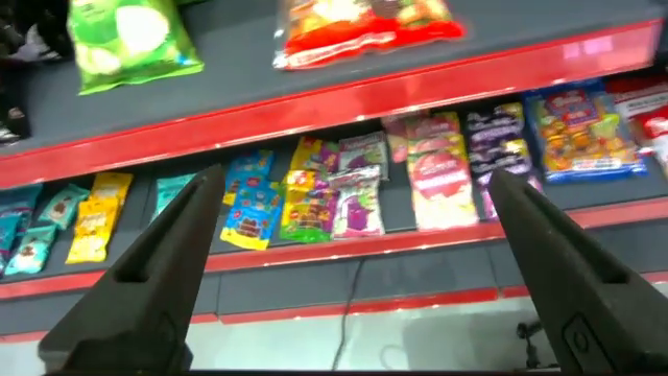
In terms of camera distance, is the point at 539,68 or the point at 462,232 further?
the point at 462,232

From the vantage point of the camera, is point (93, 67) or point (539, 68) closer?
point (539, 68)

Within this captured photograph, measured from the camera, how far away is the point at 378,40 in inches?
13.05

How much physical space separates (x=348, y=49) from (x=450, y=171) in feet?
1.352

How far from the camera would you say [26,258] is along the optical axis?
0.835 meters

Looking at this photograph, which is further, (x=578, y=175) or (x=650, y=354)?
(x=578, y=175)

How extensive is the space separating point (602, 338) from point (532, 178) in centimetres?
67.0

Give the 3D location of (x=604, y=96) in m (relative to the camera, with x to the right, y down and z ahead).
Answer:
(0.539, -0.198, 0.681)

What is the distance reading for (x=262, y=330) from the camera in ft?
3.684

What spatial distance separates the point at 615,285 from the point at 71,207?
1058mm

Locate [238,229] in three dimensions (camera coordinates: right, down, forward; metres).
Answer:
(-0.203, 0.071, 0.743)

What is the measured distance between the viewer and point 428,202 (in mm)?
682

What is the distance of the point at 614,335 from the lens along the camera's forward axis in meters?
0.070

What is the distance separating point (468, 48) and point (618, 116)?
54.4 centimetres

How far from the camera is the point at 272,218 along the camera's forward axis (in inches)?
29.51

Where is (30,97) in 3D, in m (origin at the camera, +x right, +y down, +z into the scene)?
(-0.398, -0.131, 0.455)

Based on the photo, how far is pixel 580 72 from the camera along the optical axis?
308 millimetres

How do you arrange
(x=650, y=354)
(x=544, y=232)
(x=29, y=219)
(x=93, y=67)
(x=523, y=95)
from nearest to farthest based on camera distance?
(x=650, y=354) → (x=544, y=232) → (x=93, y=67) → (x=523, y=95) → (x=29, y=219)

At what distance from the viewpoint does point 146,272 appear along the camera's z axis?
81mm

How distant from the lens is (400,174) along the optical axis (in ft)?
2.400

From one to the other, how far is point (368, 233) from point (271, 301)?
53.0 cm

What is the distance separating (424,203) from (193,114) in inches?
18.47

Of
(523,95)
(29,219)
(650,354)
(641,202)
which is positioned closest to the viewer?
(650,354)
